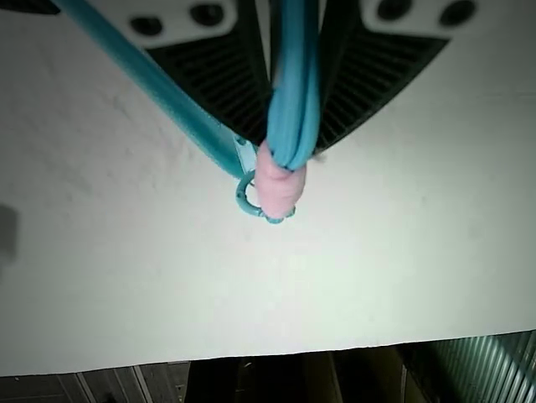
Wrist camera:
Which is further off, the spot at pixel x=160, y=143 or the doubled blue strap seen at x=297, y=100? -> The spot at pixel x=160, y=143.
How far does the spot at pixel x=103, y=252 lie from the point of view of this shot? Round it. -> 17 inches.
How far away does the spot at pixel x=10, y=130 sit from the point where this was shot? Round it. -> 14 inches.
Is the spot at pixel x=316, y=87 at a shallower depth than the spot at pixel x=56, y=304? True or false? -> True.
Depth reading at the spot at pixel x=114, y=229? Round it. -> 16 inches.
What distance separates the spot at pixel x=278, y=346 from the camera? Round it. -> 21 inches.
